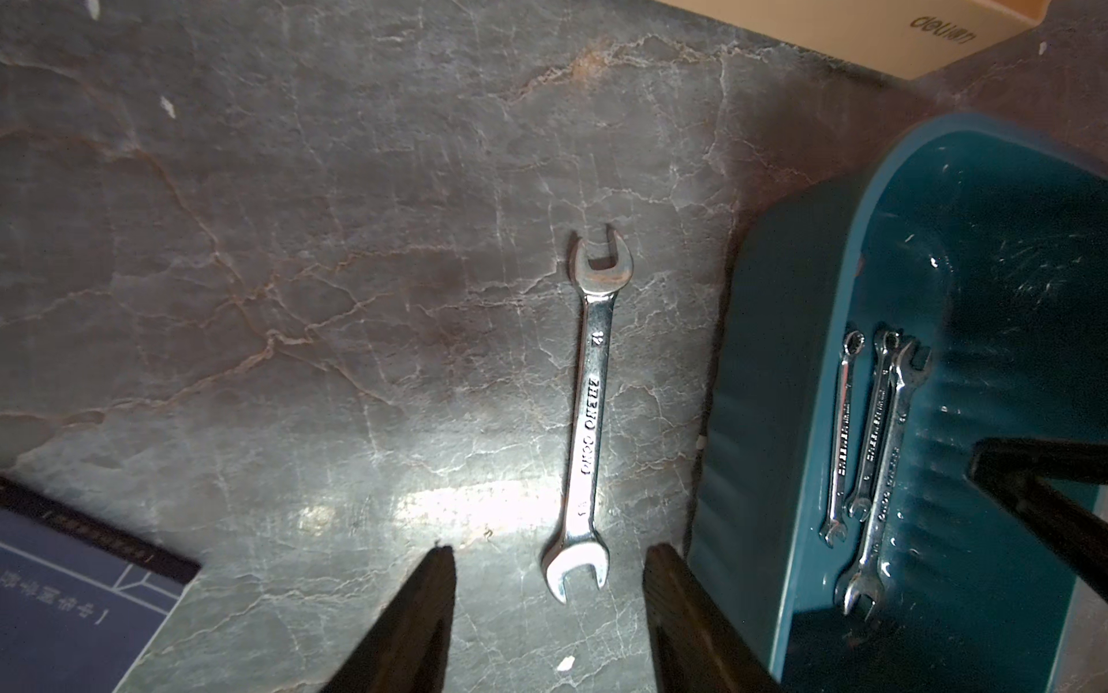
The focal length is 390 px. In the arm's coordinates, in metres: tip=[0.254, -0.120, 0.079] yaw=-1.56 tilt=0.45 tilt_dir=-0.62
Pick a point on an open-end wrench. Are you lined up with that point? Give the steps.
Open-end wrench: pixel (860, 583)
Where the gripper would land: (504, 455)
Offset right in the image ≈ 0.197 m
Offset up in the image ≈ -0.089 m
Image right, in the arm's axes = (cos(yaw), sin(yaw)) = (cos(-1.56), sin(-1.56)) = (0.011, -1.000)
Image up, in the arm's axes = (-sin(yaw), cos(yaw)) = (1.000, 0.011)
Move = offset right * image right + offset up * image up = 0.197 * (0.011, -1.000) + (-0.089) * (1.000, 0.011) = (-0.087, -0.198) m
Target = tip + move = (0.254, -0.120) + (-0.087, -0.198) = (0.167, -0.318) m
Length of the move = sqrt((-0.087)^2 + (-0.198)^2) = 0.216 m
Lined up (within 0.02 m)? 0.216 >= 0.02, so no
